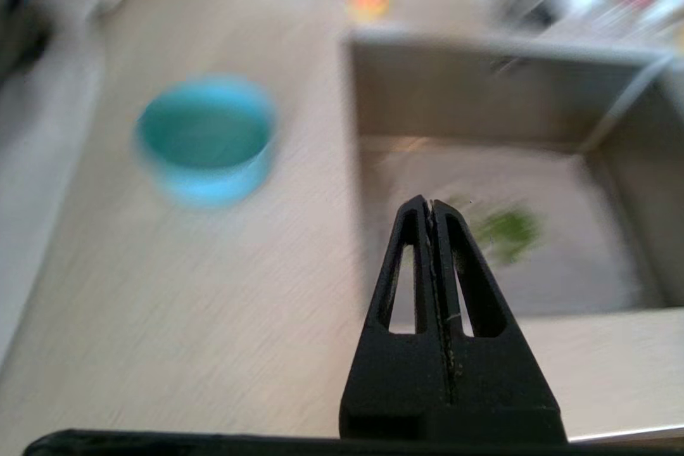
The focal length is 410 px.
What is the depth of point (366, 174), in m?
0.690
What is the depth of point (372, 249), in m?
0.602
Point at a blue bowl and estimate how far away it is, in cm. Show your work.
Pixel: (204, 128)
Edges: (205, 78), (205, 204)
Span in pixels = 204 − 78 = 126 px
Real span ≈ 11.6 cm
Depth = focal length × real span / span in pixels = 410 × 11.6 / 126 = 37.7 cm
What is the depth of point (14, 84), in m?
0.394
